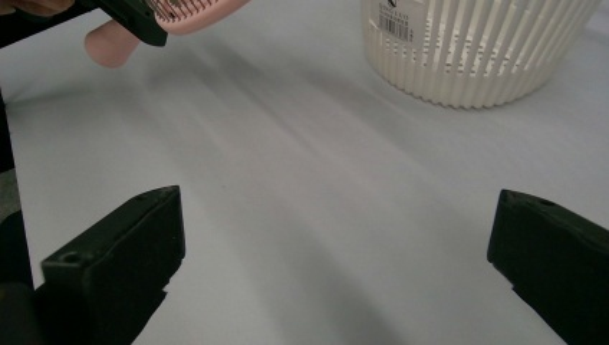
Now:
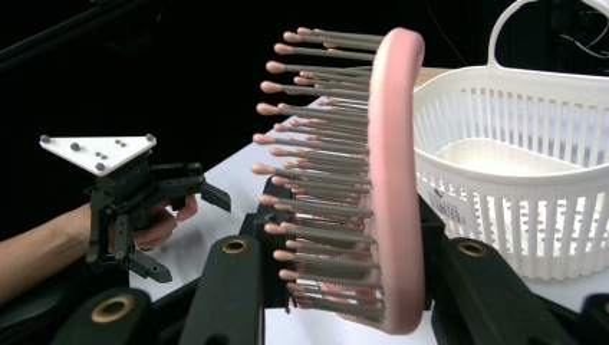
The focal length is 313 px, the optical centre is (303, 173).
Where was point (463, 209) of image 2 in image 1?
[415, 17]
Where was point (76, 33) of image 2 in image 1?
out of view
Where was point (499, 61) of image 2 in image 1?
out of view
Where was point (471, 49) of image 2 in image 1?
out of view
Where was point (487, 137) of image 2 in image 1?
out of view
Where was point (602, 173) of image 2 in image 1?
out of view
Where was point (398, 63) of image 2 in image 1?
out of view
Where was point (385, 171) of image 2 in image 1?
out of view
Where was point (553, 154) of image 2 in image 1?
out of view
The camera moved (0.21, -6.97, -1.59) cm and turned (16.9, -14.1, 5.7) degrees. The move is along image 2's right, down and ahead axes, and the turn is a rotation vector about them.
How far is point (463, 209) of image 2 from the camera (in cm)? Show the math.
Same point in image 1: (415, 17)
Lens distortion: small
Without the rotation = (415, 17) rotated by (-16.9, 14.1, -5.7) degrees = (482, 95)
Shift in y = 95 − 209 = -114 px
Pixels from centre = 95 − 173 = -78 px
Depth = (focal length × move down − pixels from centre × move ahead) / shift = (313 × (-6.97) − (-78) × (-1.59)) / (-114) = (-2181.61 − 124.02) / (-114) = -2305.63 / (-114) = 20.2 cm
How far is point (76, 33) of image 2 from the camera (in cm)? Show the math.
Same point in image 1: out of view, so can't triangulate
Depth ≈ 84.5 cm
